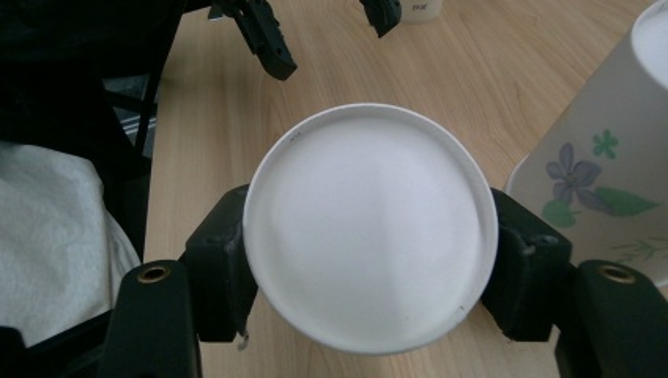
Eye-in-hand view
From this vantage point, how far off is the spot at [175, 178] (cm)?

31.5

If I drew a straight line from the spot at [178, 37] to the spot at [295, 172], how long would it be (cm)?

43.5

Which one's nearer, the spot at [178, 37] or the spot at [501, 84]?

spot at [501, 84]

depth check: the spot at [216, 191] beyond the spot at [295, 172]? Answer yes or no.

Yes

